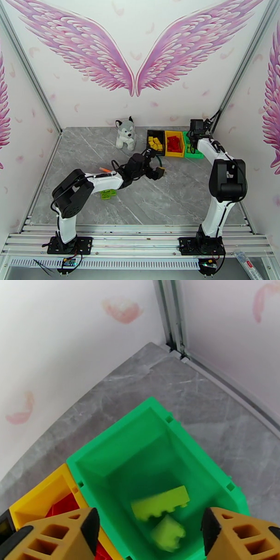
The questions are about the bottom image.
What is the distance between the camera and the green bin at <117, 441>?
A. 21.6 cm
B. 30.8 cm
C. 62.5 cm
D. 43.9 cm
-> A. 21.6 cm
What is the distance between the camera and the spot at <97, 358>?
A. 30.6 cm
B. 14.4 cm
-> A. 30.6 cm
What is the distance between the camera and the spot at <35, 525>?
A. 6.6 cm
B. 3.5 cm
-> A. 6.6 cm
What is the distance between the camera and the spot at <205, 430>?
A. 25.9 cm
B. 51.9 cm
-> A. 25.9 cm
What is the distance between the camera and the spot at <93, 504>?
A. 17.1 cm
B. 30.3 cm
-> A. 17.1 cm
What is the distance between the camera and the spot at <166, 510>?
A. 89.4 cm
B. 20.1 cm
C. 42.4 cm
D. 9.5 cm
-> B. 20.1 cm
